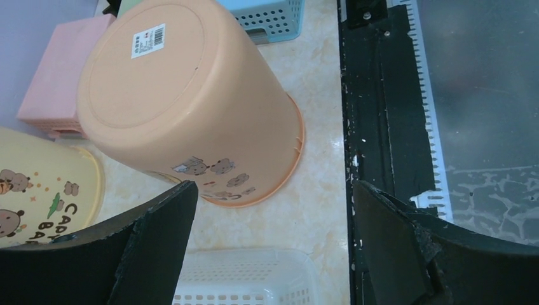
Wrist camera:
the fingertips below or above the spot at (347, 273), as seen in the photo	above
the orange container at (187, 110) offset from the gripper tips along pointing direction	10 cm
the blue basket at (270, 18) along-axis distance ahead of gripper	43 cm
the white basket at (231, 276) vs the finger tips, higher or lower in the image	lower
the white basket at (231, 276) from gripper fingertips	26 cm
